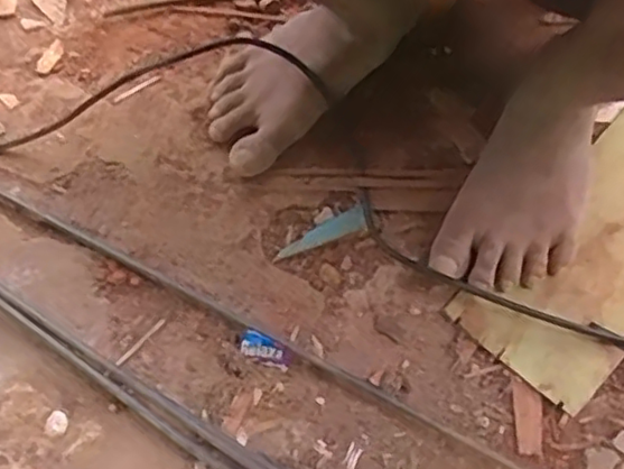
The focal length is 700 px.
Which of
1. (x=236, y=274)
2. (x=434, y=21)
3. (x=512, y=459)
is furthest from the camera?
(x=434, y=21)

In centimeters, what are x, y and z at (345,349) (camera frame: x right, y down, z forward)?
(2.7, 9.2, 56.7)

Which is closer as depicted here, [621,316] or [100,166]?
[621,316]

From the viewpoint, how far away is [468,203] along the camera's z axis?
1.889 feet

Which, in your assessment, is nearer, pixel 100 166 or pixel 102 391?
pixel 102 391

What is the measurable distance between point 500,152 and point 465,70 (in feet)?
0.423

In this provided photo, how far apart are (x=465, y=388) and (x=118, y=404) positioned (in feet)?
0.895

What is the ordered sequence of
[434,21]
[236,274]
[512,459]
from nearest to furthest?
[512,459]
[236,274]
[434,21]

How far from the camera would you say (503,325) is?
56.9 cm

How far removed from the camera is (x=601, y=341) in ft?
1.826

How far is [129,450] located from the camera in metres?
0.539

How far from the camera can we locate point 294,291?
586mm

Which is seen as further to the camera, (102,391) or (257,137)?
(257,137)

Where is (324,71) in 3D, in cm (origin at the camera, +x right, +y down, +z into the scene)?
(1.1, -14.2, 61.5)

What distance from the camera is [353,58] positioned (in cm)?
61.6

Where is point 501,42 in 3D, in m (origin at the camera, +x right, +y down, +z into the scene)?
(0.183, -0.186, 0.678)

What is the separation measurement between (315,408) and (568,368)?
201 millimetres

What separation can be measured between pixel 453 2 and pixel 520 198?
237 millimetres

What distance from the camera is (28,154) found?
24.53 inches

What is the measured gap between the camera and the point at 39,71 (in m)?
0.670

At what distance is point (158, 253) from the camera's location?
0.591m

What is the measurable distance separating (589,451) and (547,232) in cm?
17.3

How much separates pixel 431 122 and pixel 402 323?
195 millimetres
